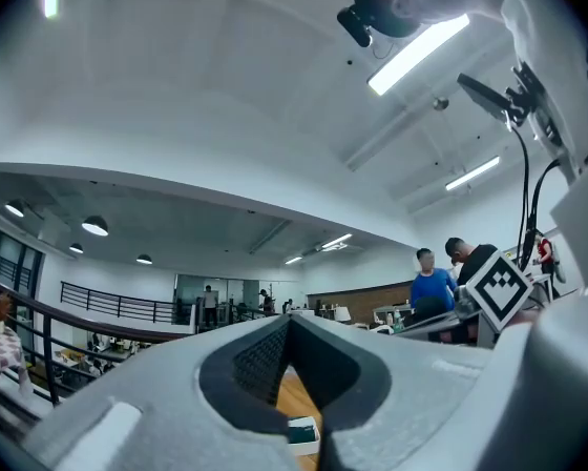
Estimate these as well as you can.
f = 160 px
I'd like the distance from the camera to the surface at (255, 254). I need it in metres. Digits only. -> 6.16
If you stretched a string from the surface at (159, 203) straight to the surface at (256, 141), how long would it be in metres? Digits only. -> 3.36
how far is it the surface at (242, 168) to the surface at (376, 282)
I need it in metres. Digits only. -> 4.92
